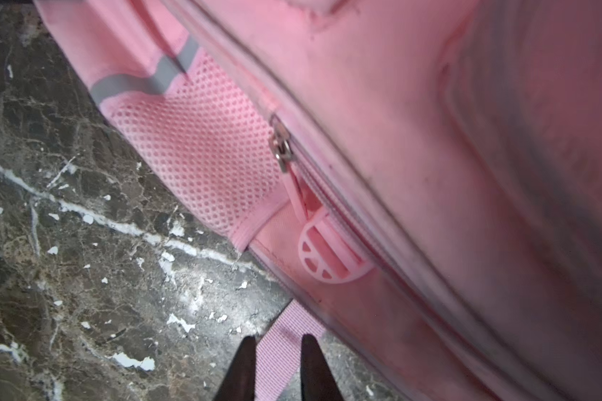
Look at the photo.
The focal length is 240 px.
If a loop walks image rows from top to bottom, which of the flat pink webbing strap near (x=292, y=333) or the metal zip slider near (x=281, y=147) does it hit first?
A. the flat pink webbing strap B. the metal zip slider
B. the metal zip slider
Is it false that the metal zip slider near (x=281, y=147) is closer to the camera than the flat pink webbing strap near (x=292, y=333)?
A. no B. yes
A. no
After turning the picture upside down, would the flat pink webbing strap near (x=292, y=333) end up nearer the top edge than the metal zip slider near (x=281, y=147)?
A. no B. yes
B. yes
